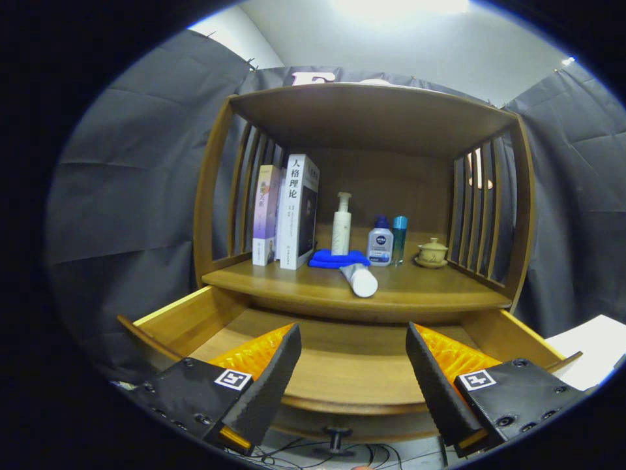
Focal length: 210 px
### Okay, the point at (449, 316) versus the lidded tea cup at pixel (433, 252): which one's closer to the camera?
The point at (449, 316)

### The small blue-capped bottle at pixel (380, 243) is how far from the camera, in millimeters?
Roughly 492 millimeters

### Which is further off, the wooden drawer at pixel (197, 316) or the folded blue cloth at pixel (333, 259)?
The folded blue cloth

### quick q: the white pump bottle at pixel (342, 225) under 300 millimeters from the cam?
No

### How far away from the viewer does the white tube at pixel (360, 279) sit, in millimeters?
Roughly 291 millimeters

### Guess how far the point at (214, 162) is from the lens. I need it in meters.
Roughly 0.335 meters

